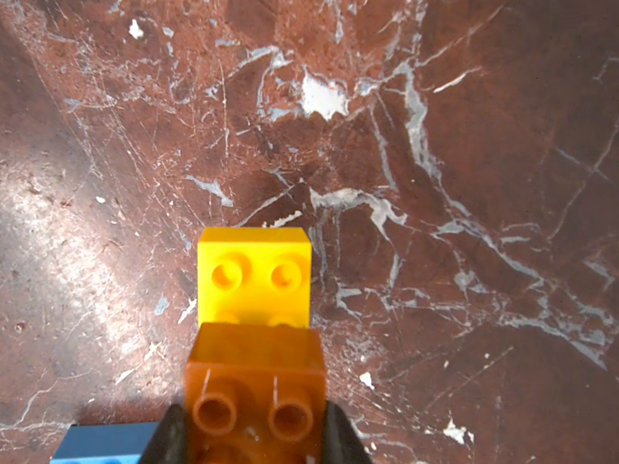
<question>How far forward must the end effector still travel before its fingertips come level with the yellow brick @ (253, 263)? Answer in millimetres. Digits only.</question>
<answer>27</answer>
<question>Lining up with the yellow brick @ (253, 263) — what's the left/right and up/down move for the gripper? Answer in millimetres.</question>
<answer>left: 0, up: 24</answer>
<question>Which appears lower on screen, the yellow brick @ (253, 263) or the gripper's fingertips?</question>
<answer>the gripper's fingertips</answer>
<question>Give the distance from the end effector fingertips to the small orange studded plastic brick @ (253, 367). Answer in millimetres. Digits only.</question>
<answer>17</answer>
